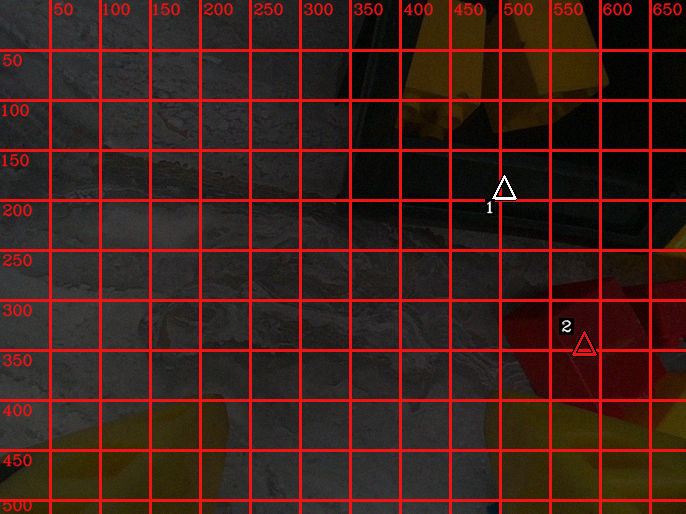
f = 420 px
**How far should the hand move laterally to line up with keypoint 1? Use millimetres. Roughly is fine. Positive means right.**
+48

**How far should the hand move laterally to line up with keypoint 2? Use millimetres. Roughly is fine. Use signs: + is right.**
+77

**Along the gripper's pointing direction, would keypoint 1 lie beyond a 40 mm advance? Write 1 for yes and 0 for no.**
1

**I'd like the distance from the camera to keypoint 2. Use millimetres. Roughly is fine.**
139

